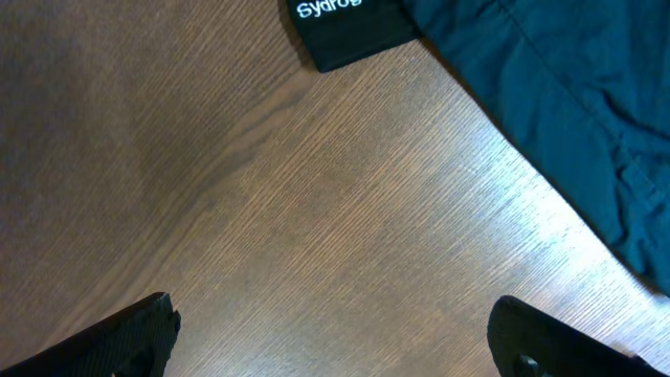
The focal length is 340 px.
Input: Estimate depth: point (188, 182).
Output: Roughly 0.233 metres
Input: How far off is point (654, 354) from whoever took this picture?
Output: Roughly 0.263 metres
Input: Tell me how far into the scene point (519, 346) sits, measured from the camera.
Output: Roughly 0.081 metres
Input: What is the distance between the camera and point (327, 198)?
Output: Roughly 0.235 metres
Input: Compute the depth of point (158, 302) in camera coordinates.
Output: Roughly 0.087 metres
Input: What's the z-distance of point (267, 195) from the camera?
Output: Roughly 0.235 metres
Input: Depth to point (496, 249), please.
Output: Roughly 0.243 metres
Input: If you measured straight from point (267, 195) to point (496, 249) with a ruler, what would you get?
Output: Roughly 0.168 metres
